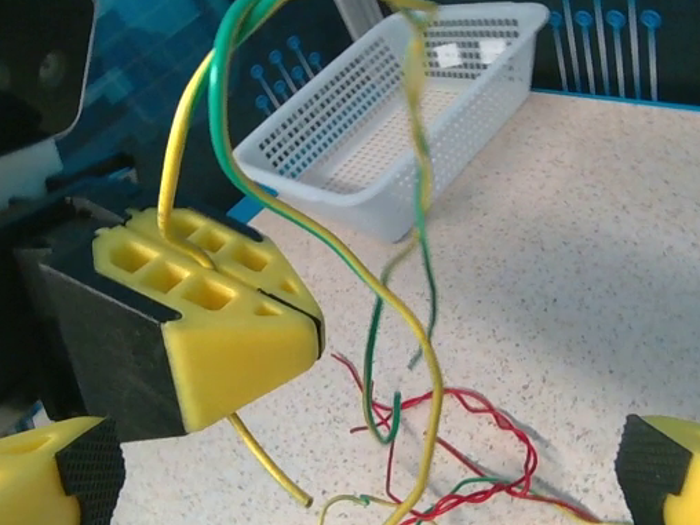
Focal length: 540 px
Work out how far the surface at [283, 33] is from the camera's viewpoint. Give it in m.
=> Around 0.77 metres.
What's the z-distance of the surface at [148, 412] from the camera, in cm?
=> Around 14 centimetres.
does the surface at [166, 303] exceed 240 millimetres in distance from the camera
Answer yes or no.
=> No.
